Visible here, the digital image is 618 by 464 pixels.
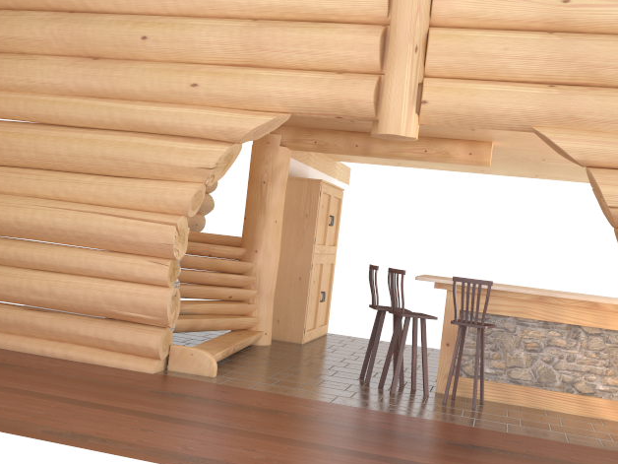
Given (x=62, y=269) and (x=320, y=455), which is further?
(x=62, y=269)

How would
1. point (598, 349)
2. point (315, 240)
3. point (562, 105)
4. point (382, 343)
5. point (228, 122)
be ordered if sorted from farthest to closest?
point (382, 343) > point (315, 240) > point (598, 349) > point (228, 122) > point (562, 105)

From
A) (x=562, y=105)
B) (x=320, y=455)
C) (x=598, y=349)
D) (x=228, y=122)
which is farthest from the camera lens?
(x=598, y=349)

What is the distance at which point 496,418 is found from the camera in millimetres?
8720

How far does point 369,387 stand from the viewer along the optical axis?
377 inches

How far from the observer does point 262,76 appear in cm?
865

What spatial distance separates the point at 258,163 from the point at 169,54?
130 inches

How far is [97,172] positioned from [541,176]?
8.84 metres

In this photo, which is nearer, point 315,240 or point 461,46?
point 461,46

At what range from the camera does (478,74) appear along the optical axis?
27.2 feet

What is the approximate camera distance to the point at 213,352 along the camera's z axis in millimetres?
9415

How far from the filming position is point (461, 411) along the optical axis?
29.0 ft

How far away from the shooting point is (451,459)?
6.73 metres

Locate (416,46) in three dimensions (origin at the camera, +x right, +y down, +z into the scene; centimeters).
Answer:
(100, -173, 827)

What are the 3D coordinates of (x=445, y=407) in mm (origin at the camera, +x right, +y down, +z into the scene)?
(1371, 1772, 8958)

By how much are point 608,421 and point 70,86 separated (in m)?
6.65

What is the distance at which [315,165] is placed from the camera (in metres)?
14.9

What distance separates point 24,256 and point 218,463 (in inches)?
172

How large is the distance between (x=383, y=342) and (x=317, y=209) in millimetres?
2808

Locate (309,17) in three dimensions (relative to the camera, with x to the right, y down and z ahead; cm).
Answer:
(0, -213, 870)

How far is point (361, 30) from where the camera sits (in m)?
8.45

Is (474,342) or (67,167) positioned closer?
(67,167)

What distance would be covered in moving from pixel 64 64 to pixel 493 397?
586 cm
